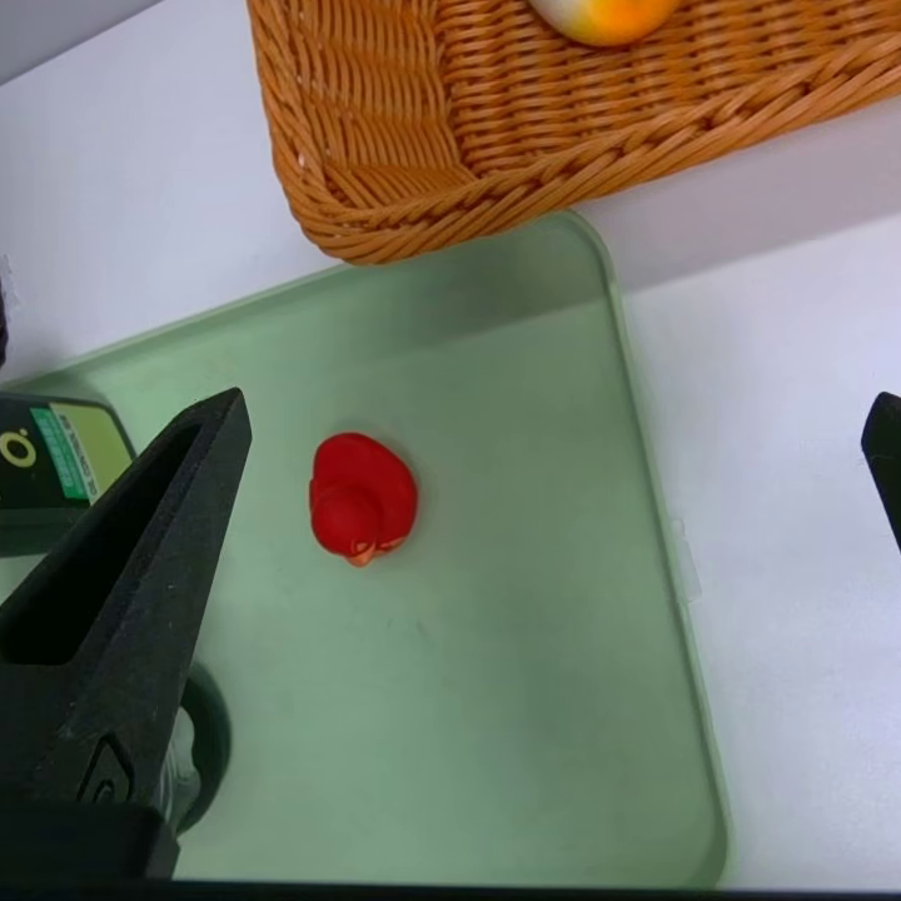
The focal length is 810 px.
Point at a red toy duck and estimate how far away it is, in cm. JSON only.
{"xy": [361, 493], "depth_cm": 31.3}
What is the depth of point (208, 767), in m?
0.352
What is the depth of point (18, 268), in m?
0.432
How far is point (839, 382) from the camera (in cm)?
28.5
